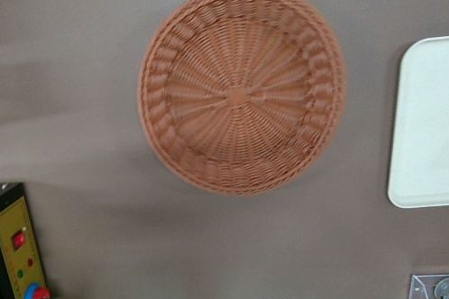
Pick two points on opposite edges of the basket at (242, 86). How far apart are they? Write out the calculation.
True size: about 29.0 cm
Edges: (138, 88), (345, 88)
Size in the image = 345 - 138 = 207 px
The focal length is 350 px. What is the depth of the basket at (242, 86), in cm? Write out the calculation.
Distance = focal length * true size / size in the image = 350 * 29.0 / 207 = 49.0 cm
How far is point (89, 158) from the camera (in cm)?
59.9
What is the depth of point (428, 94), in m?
0.529
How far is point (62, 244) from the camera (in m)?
0.662
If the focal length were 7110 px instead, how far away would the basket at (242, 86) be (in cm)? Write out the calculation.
Distance = focal length * true size / size in the image = 7110 * 29.0 / 207 = 996.1 cm
